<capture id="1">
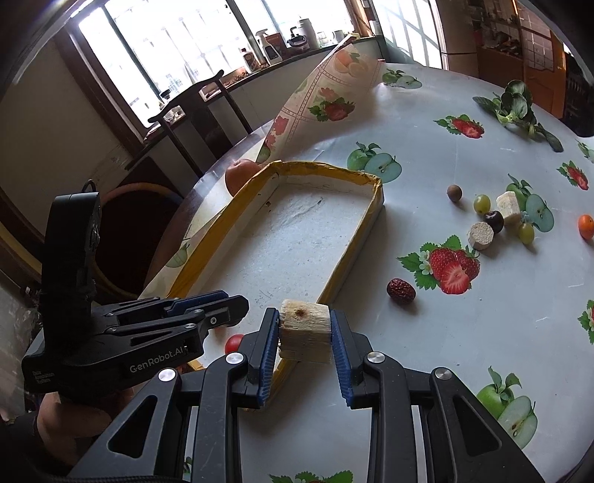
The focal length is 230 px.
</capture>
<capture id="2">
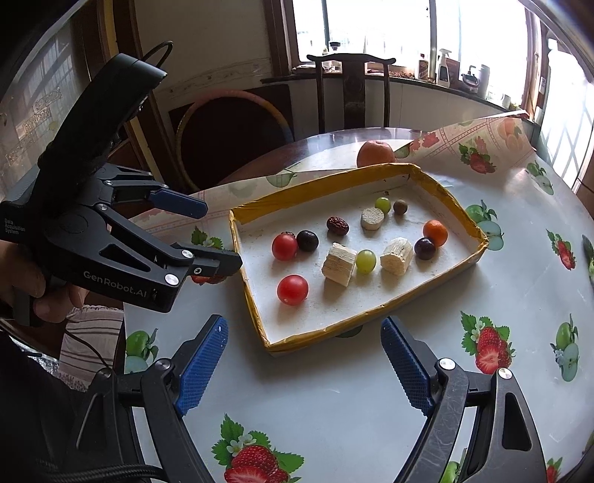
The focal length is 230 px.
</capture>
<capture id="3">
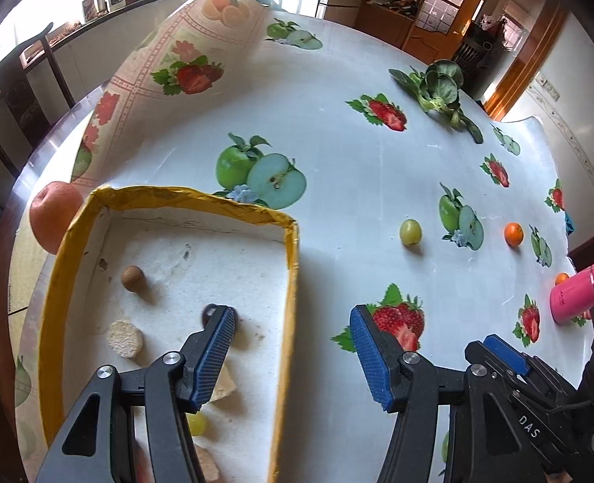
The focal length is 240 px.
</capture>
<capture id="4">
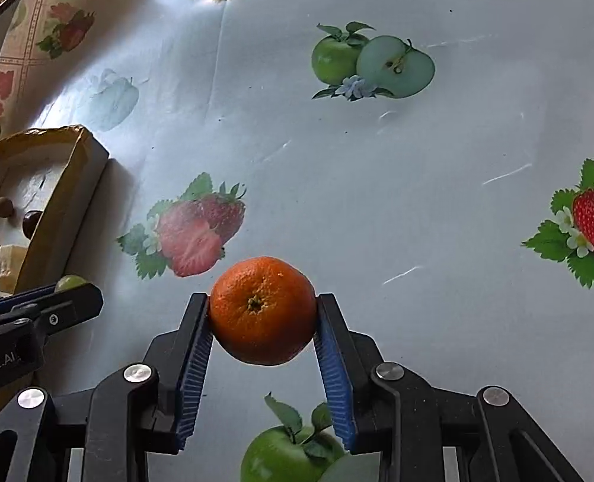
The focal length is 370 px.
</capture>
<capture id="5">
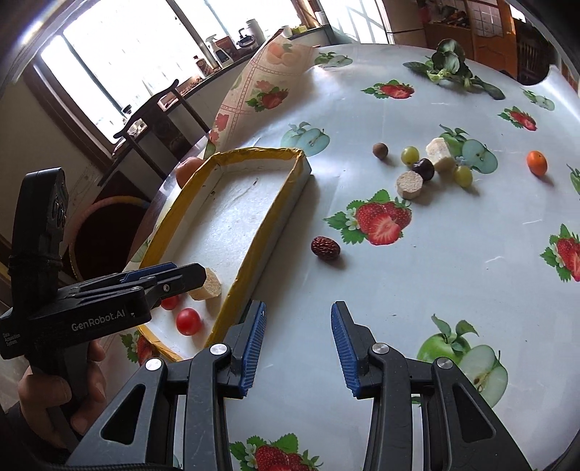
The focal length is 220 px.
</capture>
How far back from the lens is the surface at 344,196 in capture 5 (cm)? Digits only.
25.6

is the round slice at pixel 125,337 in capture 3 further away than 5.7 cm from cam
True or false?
true

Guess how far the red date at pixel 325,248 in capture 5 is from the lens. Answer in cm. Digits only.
21.2

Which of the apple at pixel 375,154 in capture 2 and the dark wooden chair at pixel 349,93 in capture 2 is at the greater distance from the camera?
dark wooden chair

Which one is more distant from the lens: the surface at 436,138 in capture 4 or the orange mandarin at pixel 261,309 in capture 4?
surface at 436,138 in capture 4

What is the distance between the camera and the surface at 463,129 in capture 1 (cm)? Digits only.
26.8

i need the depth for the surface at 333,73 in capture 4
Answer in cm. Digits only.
24.3

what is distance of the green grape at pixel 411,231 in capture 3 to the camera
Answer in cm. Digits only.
22.0

